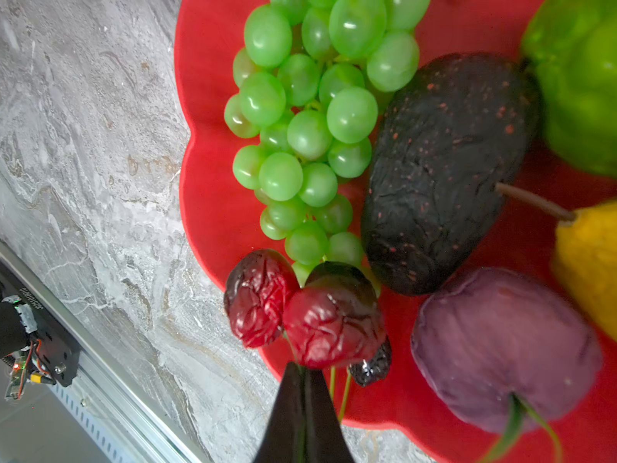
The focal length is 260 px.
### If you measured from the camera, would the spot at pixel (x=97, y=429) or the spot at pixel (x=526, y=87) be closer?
the spot at pixel (x=526, y=87)

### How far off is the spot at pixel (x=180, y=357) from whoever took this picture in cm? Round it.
24 centimetres

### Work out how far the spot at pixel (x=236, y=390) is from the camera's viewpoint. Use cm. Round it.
22 centimetres

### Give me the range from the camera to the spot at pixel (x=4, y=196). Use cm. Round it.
31 centimetres

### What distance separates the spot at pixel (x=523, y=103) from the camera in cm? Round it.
8 centimetres

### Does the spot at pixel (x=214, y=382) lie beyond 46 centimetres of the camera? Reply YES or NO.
NO

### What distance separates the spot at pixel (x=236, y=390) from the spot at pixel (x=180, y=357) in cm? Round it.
6 centimetres

